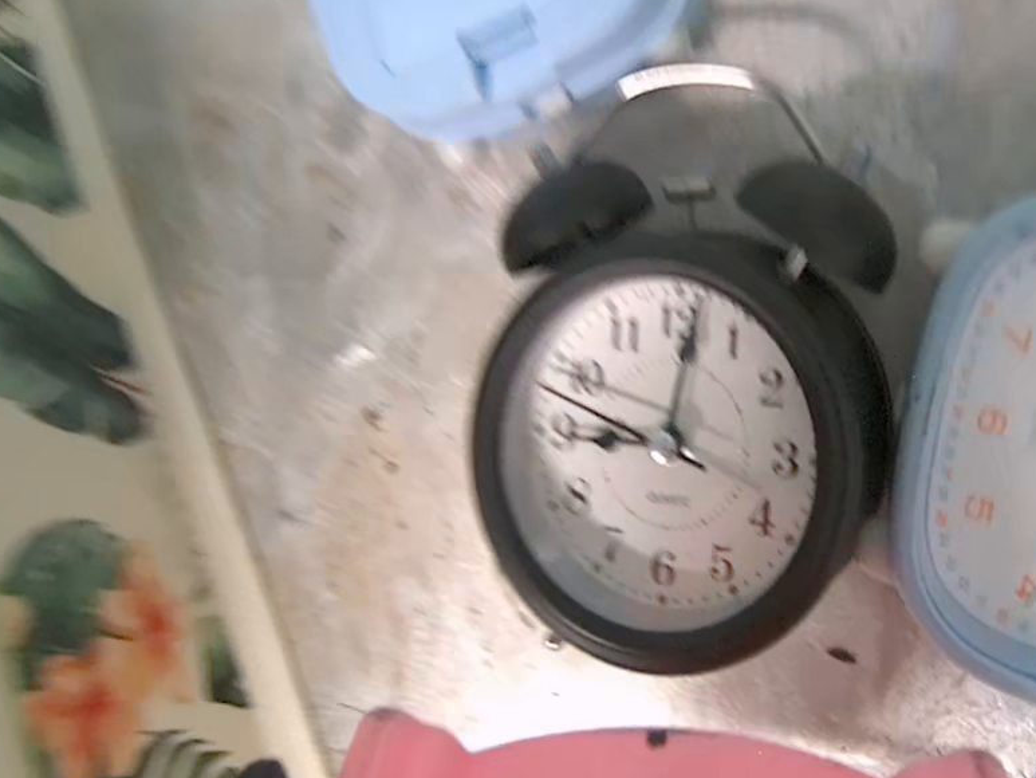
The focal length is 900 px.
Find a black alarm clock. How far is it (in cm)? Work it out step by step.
Position in the image: (684, 403)
Edge pixels: (645, 671), (741, 72)
Size in the image = sqrt((741 - 645)**2 + (671 - 72)**2) = 607 px
Physical size ~ 12.9 cm
Depth = focal length * physical size / size in the image = 900 * 12.9 / 607 = 19.1 cm
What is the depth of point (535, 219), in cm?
20.0
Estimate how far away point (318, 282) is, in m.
0.255
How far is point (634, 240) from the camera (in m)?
0.189
